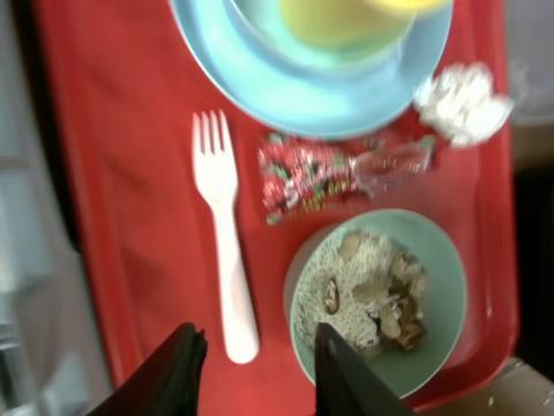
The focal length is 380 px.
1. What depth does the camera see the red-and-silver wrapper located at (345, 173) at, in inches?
The depth is 9.9 inches.
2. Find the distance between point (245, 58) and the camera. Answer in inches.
That's 9.0 inches.
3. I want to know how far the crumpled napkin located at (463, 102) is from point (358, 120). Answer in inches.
That's roughly 2.6 inches.
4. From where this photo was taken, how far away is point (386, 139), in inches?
Estimated at 10.3 inches.
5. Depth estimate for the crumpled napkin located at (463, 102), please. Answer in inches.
It's roughly 9.5 inches from the lens.
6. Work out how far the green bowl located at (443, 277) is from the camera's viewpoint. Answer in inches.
Somewhere near 9.8 inches.
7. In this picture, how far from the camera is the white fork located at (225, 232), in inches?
Estimated at 9.2 inches.
